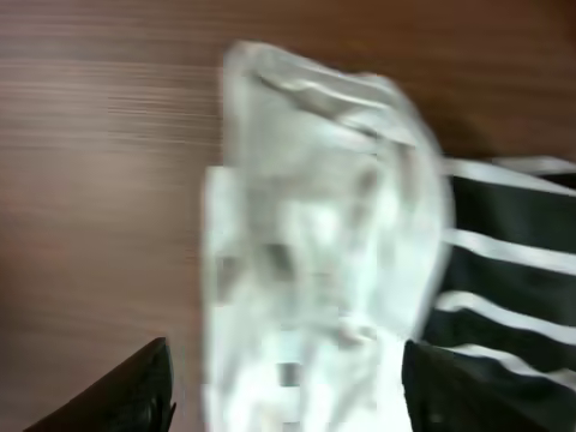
> How far should I advance the hand so its fingertips are level with the white cloth located at <324, 240> (cm)? Digits only.
10.5
> Is the white cloth located at <324, 240> to the gripper's left or to its right?
right
